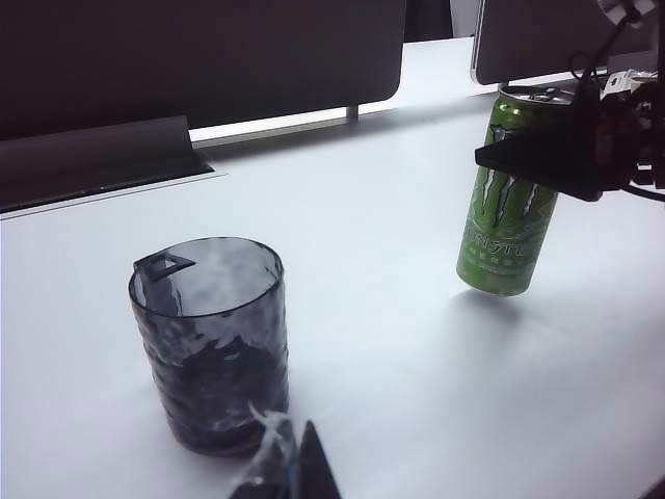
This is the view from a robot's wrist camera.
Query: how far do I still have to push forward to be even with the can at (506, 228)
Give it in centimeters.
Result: 23.1 centimeters
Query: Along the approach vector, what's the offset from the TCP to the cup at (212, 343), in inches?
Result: 4.2 inches
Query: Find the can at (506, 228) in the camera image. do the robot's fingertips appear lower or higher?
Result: Lower
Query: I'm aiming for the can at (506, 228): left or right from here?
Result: Right
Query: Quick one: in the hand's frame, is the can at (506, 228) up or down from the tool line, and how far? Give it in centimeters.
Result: Down 6.6 centimeters
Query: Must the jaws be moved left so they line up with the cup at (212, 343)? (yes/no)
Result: Yes
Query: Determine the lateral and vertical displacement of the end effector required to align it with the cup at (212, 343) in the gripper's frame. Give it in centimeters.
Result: Left 5.2 centimeters, then down 6.6 centimeters
